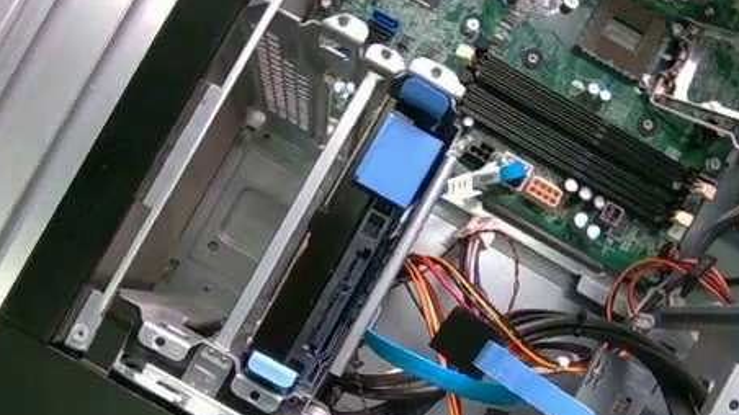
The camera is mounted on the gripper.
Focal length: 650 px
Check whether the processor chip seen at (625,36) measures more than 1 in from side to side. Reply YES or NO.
YES

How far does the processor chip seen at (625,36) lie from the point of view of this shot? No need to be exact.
36 cm

